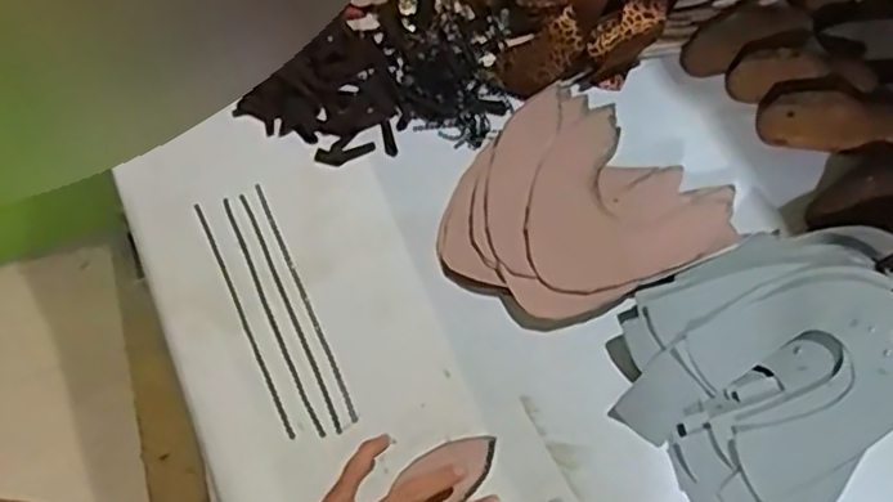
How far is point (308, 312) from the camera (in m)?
0.682
